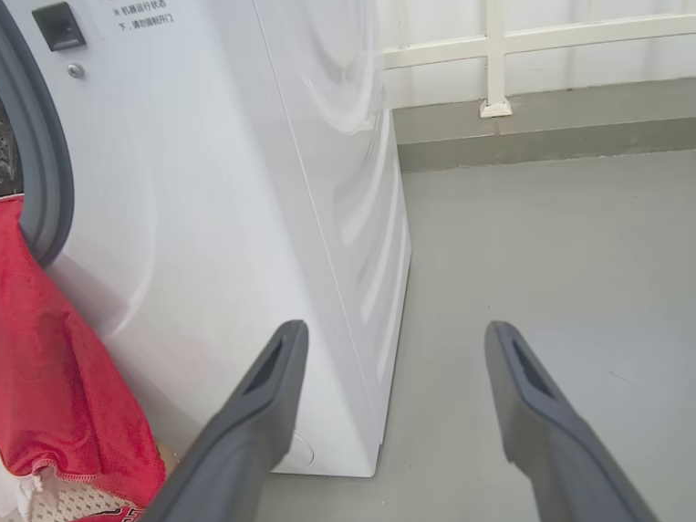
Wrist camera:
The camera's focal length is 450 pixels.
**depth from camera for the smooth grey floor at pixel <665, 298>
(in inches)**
I'd estimate 22 inches.

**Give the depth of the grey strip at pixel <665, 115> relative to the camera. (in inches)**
Approximately 32 inches.

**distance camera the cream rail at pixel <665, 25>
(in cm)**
Its depth is about 78 centimeters.

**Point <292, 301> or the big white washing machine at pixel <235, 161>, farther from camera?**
It would be point <292, 301>.

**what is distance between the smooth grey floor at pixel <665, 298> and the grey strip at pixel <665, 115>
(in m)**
Estimated: 0.46 meters.

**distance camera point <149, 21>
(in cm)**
I'd estimate 21 centimeters.

